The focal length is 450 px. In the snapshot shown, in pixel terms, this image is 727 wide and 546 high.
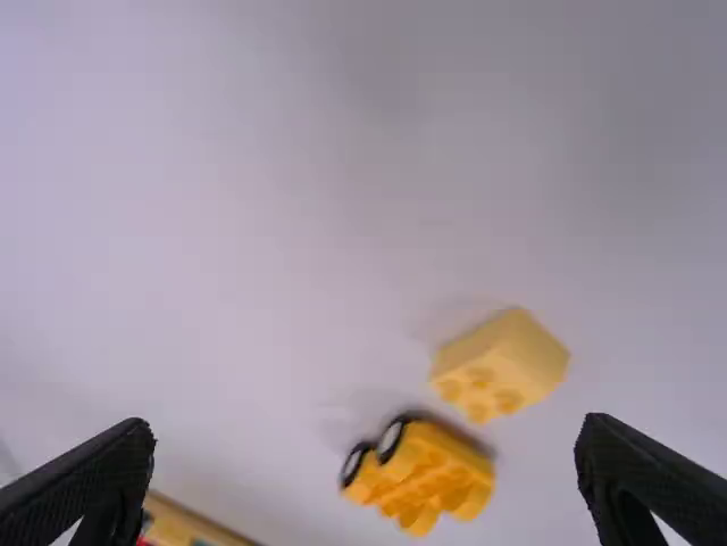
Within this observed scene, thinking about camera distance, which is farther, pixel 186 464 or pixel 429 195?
pixel 186 464

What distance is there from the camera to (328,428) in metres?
0.266

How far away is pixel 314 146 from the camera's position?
0.486 feet

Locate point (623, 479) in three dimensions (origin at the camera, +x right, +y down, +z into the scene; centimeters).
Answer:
(4.6, 3.6, 7.9)

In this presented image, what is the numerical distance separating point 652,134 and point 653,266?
1.76 inches

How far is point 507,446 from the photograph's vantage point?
0.226 m

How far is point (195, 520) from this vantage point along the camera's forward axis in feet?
1.585

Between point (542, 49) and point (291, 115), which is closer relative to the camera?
point (542, 49)

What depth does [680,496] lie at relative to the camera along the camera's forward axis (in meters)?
0.065

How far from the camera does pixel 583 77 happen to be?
113mm

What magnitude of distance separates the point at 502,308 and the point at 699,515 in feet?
0.360

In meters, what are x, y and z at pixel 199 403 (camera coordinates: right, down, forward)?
(-0.111, 0.083, 0.296)

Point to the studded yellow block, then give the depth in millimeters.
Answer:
(500, 365), 161 millimeters

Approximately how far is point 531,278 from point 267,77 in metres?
0.110

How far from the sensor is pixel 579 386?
0.604 feet

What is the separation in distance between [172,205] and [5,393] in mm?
357

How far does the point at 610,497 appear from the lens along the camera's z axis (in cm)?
8.3
